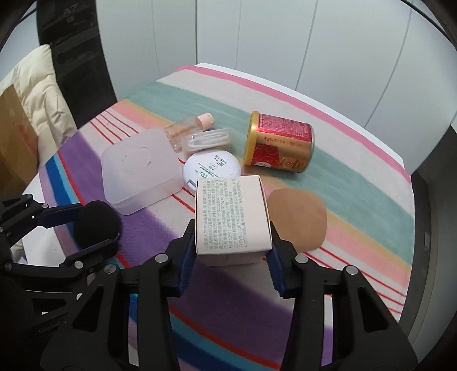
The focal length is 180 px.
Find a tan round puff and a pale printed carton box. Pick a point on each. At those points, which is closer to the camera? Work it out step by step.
Tan round puff: pixel (298, 218), depth ≈ 14.3 cm
Pale printed carton box: pixel (232, 217), depth ≈ 10.0 cm
Compare the depths: 10.0 < 14.3
Closer: pale printed carton box
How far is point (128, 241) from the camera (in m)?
0.14
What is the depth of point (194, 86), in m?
0.30
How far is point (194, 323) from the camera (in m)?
0.10
